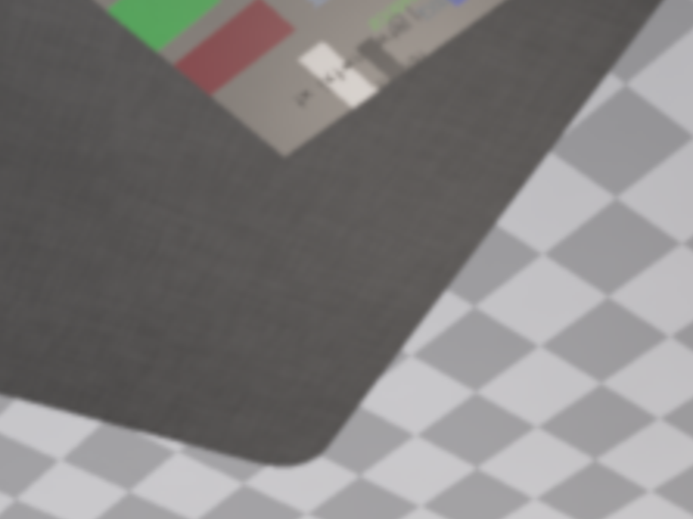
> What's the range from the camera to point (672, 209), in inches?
17.2 in from the camera.
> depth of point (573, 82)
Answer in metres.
Depth: 0.400 m.
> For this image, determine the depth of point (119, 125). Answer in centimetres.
Its depth is about 40.4 cm.
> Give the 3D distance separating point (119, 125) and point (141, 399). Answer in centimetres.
About 12.2 cm apart.
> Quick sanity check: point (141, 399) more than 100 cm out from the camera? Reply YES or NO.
NO
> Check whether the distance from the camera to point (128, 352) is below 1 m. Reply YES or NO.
YES
